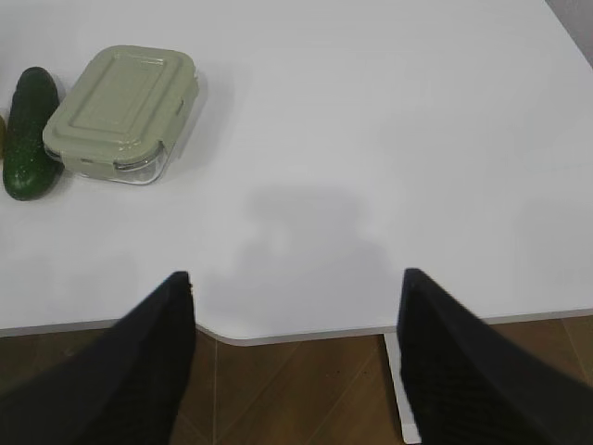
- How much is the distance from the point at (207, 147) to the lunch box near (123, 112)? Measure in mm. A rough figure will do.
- About 84 millimeters
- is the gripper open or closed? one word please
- open
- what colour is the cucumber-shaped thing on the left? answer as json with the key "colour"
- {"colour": "dark green"}
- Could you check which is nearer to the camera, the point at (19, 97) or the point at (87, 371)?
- The point at (87, 371)
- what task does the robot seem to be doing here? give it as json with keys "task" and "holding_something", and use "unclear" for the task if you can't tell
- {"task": "unclear", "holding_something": false}
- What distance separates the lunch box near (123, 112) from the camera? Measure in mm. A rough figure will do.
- About 385 millimeters
